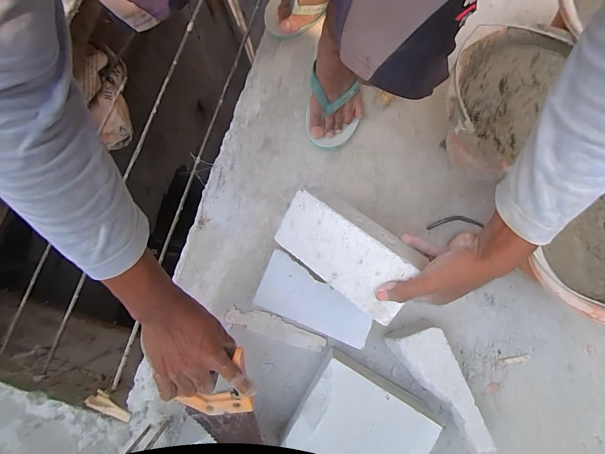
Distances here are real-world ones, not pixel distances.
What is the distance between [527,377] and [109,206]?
0.697 metres

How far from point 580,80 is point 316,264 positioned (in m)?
0.322

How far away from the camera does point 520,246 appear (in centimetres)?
30.1

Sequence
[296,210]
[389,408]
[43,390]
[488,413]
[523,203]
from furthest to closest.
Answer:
[43,390] > [488,413] > [389,408] > [296,210] > [523,203]

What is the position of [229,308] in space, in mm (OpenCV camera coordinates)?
(-141, 158, 589)

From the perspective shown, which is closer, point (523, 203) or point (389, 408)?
point (523, 203)

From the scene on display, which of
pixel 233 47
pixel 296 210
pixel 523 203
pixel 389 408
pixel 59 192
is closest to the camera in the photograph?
pixel 59 192

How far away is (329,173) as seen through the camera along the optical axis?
2.050 feet

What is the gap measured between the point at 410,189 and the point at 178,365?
50.0 cm

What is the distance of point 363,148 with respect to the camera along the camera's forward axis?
2.069 feet

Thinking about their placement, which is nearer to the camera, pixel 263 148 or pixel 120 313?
pixel 263 148

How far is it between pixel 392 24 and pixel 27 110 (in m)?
0.268

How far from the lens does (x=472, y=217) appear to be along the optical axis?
1.961 ft

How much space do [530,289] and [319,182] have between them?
0.445 metres

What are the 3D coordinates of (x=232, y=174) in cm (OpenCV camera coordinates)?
(-14.5, -10.9, 63.8)

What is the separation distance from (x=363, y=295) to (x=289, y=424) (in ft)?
1.017

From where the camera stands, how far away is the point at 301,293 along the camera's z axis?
1.692 feet

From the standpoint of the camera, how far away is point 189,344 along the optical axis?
0.358 m

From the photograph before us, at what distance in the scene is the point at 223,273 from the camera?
23.83 inches

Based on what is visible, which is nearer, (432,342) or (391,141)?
(432,342)

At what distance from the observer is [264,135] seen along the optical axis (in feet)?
2.118

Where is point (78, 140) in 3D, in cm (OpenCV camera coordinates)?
(-18.5, -7.1, 25.2)

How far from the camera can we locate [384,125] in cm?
63.7
